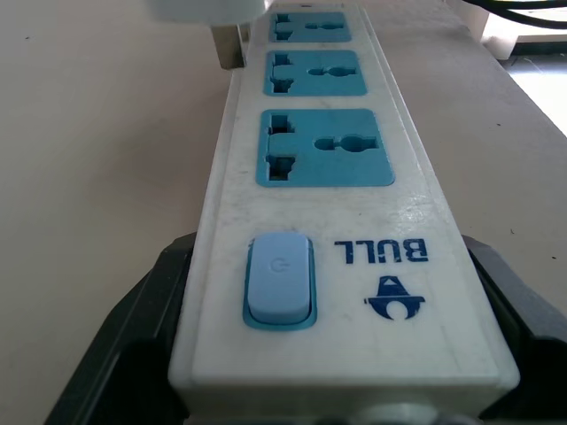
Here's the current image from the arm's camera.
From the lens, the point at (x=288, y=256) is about 0.065 meters away.
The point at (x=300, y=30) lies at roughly 0.145 meters from the camera.
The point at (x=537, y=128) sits 0.158 meters from the camera.
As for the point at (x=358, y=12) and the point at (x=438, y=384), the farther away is the point at (x=358, y=12).
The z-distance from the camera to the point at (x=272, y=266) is 0.064 meters.
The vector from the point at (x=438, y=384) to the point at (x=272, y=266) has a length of 0.033 meters.
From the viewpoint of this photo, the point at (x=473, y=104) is 0.173 meters away.
